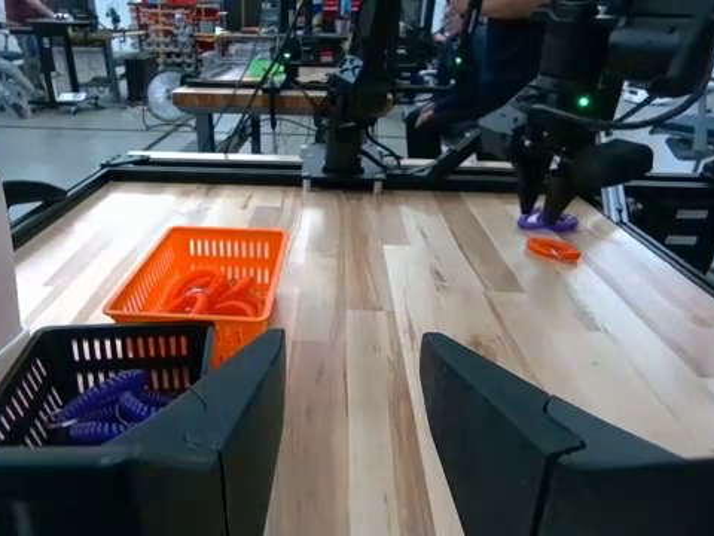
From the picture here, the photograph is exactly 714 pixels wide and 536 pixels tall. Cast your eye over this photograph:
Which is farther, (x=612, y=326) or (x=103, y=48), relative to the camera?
(x=103, y=48)

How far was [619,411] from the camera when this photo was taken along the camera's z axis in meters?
0.335

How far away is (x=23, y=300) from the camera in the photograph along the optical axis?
41.1cm

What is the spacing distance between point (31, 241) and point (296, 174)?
1.215 feet

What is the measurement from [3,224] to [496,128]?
457 millimetres

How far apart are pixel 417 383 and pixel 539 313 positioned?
6.26 inches

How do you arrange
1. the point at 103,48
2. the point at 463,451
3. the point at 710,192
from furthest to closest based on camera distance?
the point at 103,48
the point at 710,192
the point at 463,451

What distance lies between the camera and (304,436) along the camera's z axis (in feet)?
0.969

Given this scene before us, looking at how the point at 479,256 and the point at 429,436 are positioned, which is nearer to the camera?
the point at 429,436

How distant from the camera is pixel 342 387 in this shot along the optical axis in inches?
13.33

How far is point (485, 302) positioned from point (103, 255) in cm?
39.7

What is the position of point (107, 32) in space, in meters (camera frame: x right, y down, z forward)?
(-1.841, -1.743, 3.412)

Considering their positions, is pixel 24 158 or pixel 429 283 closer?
pixel 429 283

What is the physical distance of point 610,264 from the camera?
0.541 meters

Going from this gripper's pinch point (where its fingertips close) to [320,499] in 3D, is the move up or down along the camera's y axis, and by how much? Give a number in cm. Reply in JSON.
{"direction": "down", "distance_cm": 10.5}

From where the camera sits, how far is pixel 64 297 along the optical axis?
41.8cm

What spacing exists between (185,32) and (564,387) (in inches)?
143.46

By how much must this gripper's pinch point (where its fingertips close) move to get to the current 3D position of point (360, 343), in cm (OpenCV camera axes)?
(0.1, 4.0, 27.7)

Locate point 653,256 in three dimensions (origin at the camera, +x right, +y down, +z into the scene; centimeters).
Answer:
(33.3, -1.2, 56.7)

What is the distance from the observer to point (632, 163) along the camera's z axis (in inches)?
17.78

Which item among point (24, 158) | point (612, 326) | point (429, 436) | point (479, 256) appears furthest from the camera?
point (24, 158)

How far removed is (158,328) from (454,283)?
0.290 meters

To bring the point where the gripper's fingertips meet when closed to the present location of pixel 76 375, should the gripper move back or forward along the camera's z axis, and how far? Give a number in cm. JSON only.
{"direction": "forward", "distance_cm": 18.8}

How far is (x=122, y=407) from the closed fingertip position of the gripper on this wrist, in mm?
207

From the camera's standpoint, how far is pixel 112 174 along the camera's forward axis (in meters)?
0.718

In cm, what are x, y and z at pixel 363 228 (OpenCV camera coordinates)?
(0.7, -4.8, 59.7)

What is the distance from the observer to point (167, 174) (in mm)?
728
